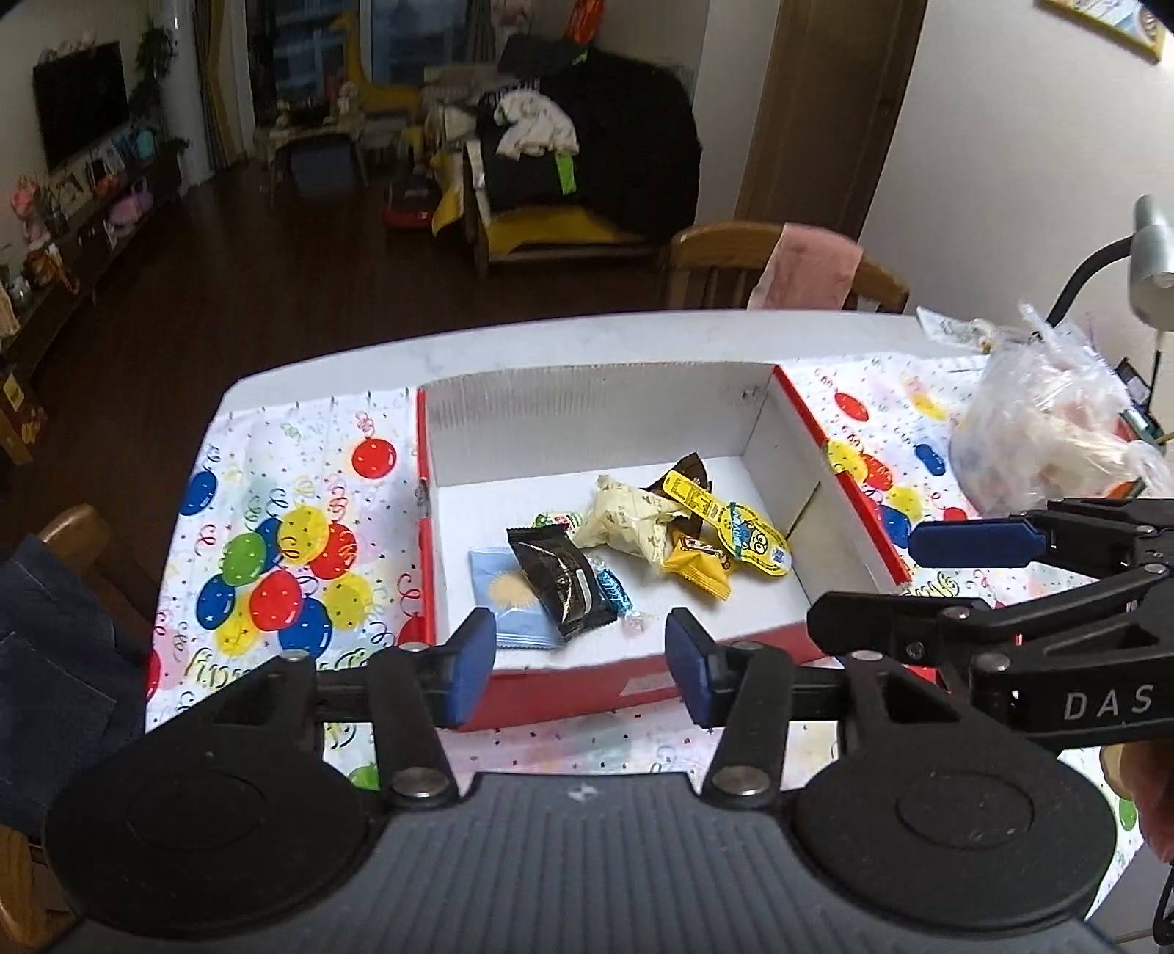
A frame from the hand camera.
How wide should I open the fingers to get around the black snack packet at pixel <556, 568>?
It measures about 1.6 in.
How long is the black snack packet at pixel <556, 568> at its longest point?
It's 3.1 in long.
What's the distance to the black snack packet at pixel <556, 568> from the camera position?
About 14.1 in.
